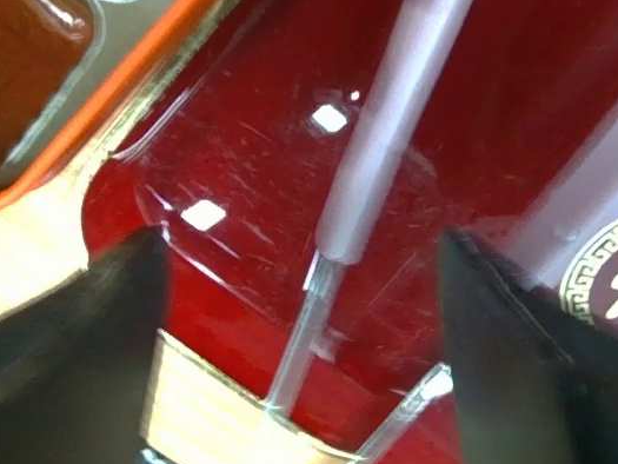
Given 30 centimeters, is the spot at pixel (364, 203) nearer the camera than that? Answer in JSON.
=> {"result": true}
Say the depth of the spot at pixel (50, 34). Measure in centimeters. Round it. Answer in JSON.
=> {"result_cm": 15}
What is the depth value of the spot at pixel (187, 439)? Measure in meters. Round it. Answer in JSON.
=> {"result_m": 0.23}
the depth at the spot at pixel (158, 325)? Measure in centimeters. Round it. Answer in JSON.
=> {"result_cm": 14}
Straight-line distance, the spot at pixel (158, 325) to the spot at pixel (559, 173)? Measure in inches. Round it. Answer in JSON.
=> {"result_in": 3}
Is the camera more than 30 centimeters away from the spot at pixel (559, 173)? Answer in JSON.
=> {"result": false}
